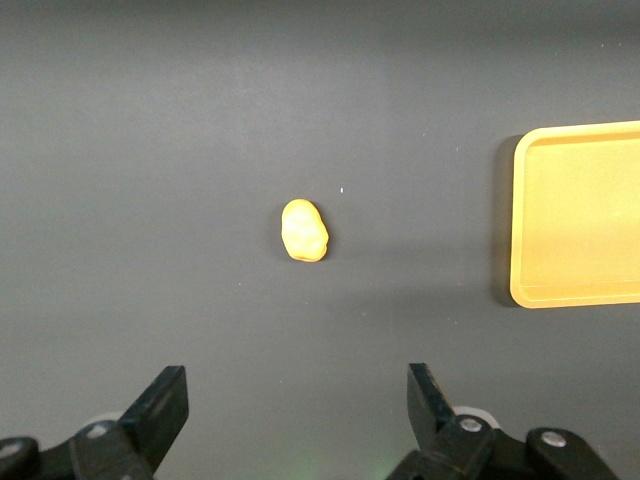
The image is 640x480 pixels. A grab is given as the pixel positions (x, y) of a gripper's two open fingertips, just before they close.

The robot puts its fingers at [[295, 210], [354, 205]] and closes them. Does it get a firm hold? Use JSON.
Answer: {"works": false, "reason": "finger_hits_object"}

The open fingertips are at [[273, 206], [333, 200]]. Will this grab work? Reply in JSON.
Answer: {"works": false, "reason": "slips"}

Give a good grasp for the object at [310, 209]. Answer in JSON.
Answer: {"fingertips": [[277, 229], [333, 228]]}

